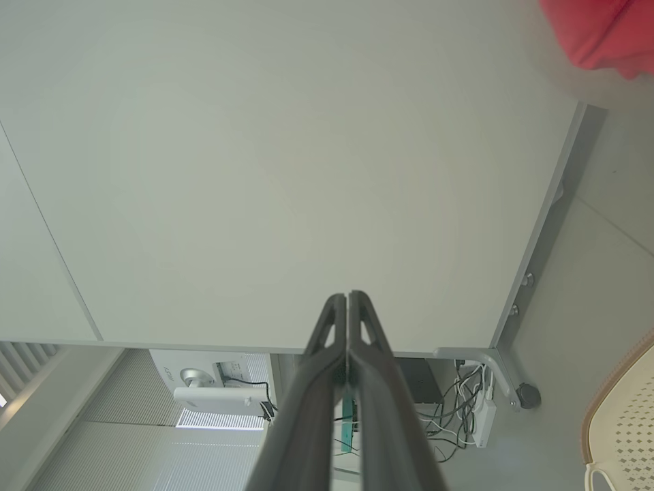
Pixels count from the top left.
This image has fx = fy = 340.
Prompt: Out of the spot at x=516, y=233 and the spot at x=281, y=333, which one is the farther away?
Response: the spot at x=281, y=333

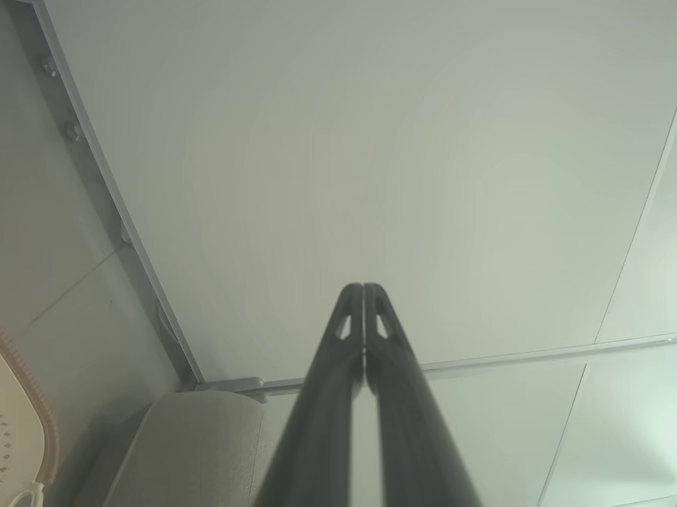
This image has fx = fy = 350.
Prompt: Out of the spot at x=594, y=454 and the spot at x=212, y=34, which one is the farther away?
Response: the spot at x=594, y=454

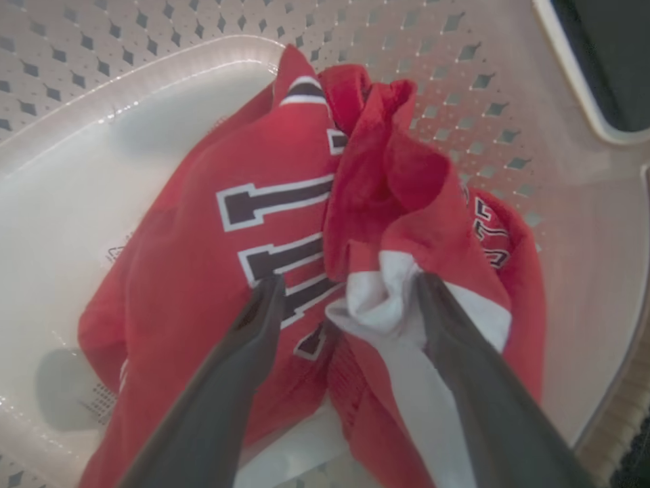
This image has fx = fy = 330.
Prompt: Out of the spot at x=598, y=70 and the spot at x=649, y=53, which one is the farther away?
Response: the spot at x=598, y=70

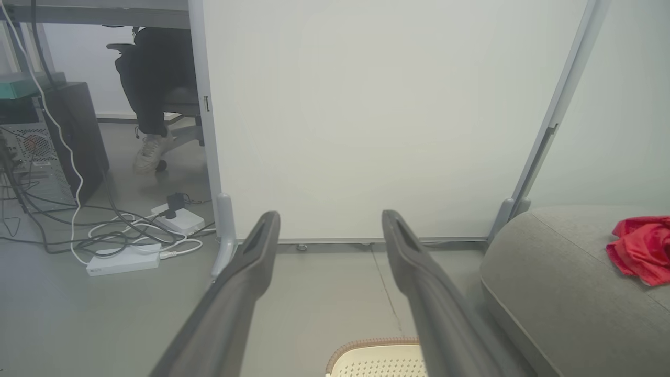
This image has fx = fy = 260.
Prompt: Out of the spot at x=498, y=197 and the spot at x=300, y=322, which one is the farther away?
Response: the spot at x=498, y=197

